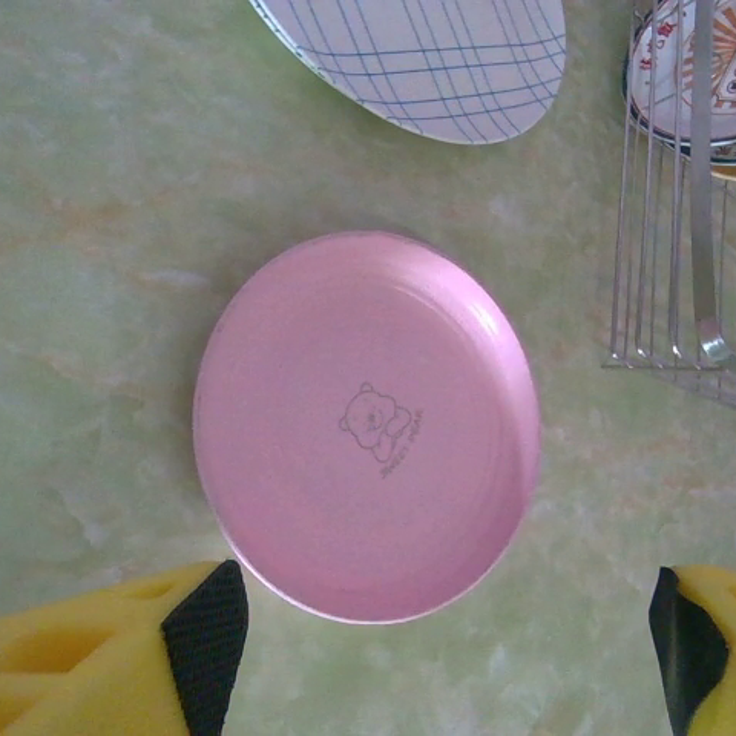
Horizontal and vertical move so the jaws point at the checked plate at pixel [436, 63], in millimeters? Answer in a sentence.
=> Move the gripper 12 millimeters left and 55 millimeters up.
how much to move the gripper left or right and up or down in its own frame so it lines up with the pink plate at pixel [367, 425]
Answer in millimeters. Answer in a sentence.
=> To center the pink plate at pixel [367, 425] on the tool axis, the gripper moves 46 millimeters left and 115 millimeters down.
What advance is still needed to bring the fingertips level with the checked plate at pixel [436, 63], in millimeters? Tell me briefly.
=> Approximately 355 millimeters.
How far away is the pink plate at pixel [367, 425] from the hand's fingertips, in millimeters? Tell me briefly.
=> About 236 millimeters.
